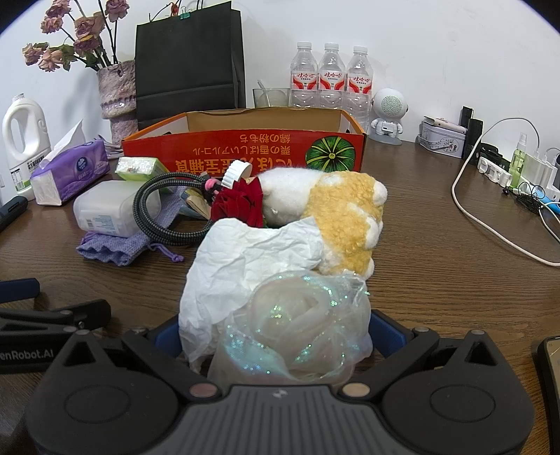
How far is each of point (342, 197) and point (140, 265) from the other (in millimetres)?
171

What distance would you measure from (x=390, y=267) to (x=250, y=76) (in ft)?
1.90

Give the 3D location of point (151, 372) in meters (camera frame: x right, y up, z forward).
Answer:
(-0.038, -0.035, 0.063)

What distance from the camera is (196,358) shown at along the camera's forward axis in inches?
3.97

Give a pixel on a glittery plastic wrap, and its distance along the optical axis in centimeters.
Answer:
(298,322), 9.0 centimeters

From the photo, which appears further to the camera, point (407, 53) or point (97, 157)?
point (407, 53)

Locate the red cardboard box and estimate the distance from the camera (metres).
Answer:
(245, 151), 0.295 metres

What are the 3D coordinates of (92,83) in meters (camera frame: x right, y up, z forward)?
(-0.610, 0.545, 0.535)

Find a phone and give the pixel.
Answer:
[551, 378]

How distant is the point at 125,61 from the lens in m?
0.43

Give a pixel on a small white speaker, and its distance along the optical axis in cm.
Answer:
[387,112], 48.8 cm

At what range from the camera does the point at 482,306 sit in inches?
6.25

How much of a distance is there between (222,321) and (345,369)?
0.170 feet

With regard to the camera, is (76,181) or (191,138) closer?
(191,138)

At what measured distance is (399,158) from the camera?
1.438ft

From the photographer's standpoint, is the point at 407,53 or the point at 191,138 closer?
the point at 191,138

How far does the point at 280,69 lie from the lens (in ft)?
1.68

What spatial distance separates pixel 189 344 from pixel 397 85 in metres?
0.67

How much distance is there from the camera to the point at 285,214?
7.78 inches

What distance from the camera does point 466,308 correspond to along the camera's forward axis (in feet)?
0.52

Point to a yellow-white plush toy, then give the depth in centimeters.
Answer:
(343, 217), 15.9 centimeters

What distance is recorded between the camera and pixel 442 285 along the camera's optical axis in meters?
0.18
